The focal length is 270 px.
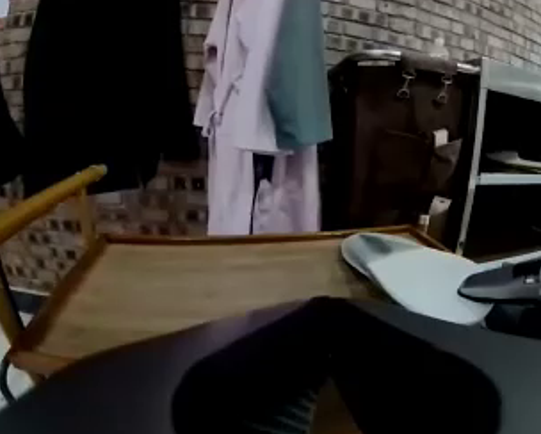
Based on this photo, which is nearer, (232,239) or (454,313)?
(454,313)

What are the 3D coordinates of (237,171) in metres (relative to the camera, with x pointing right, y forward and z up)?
(-0.078, 0.630, 0.105)

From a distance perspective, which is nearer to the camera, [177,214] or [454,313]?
[454,313]

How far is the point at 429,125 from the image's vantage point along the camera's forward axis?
1.744ft

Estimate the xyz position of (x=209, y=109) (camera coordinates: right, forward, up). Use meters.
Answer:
(-0.196, 0.785, 0.321)

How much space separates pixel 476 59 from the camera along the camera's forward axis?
454 mm

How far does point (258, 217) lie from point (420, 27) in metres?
0.971

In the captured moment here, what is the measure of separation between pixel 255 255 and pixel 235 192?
22.0 cm

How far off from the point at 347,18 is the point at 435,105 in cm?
54.3

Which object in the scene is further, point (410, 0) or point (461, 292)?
point (410, 0)

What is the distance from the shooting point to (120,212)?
37.74 inches

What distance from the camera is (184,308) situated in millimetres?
346

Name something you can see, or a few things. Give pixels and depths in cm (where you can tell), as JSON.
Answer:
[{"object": "shelf", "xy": [189, 281], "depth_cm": 39.7}, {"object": "slipper", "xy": [411, 267]}]

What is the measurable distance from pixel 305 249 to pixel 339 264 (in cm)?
7.1

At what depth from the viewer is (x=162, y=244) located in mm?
486

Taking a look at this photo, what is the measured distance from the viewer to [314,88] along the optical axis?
1.493 ft

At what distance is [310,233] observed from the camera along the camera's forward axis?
0.523 meters

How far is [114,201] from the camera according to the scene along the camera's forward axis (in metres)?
0.945
